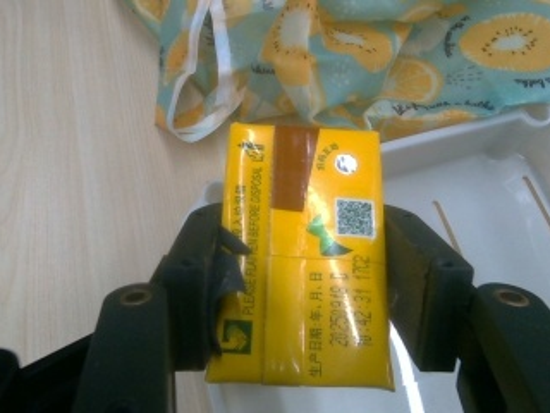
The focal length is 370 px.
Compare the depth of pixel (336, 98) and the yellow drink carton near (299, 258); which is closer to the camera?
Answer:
The yellow drink carton near (299, 258) is closer.
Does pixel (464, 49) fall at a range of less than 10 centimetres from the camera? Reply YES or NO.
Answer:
NO
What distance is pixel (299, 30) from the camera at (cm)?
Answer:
15.4 centimetres from the camera.
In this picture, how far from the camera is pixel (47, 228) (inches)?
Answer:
The camera is 8.1 inches from pixel (47, 228).
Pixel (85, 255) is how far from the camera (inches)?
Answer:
Roughly 7.9 inches.
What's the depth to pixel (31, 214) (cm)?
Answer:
The camera is 20.8 centimetres from pixel (31, 214).
